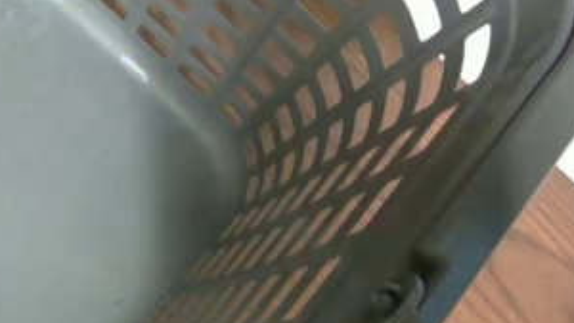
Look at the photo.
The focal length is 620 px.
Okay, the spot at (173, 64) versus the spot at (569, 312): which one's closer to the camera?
spot at (173, 64)
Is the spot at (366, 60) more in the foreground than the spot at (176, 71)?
Yes
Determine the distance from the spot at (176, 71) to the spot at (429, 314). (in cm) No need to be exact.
31
